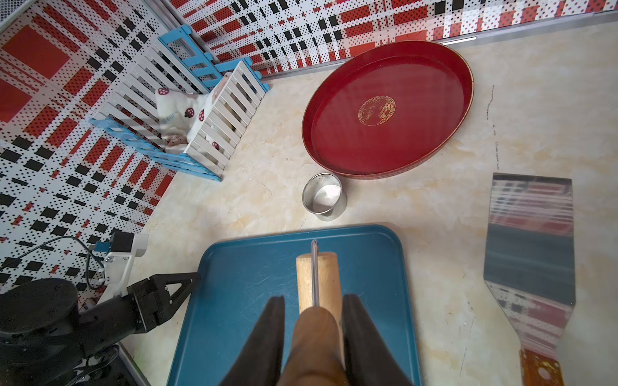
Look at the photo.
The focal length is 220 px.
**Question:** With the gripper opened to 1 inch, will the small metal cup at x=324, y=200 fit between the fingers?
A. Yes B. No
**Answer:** B

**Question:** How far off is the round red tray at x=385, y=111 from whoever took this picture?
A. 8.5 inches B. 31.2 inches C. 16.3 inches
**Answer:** C

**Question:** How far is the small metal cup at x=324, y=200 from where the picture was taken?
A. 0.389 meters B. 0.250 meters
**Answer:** A

